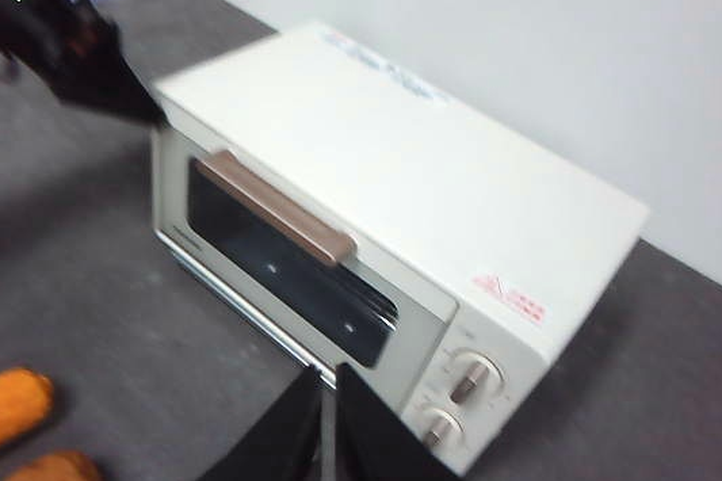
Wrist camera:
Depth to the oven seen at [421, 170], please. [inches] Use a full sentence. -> The oven seen at [421, 170] sits 18.2 in from the camera.
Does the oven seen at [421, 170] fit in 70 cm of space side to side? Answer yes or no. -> Yes.
